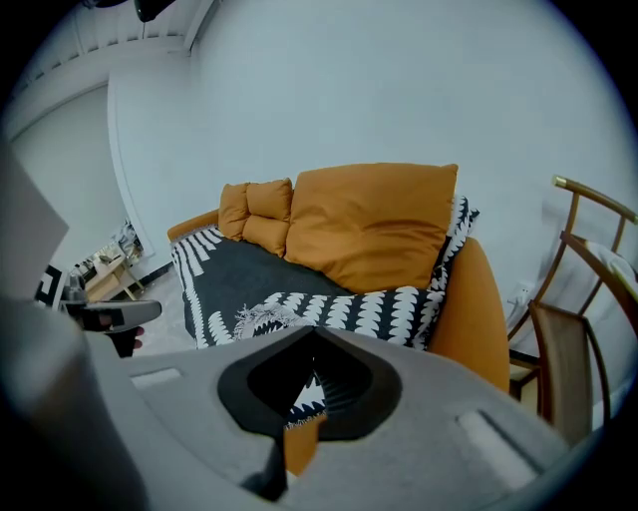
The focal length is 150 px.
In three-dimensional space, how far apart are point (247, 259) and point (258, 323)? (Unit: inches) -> Just about 14.3 inches.
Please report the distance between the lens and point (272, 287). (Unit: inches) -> Maybe 18.1 inches.
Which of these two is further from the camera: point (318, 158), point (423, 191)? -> Point (318, 158) is deeper.
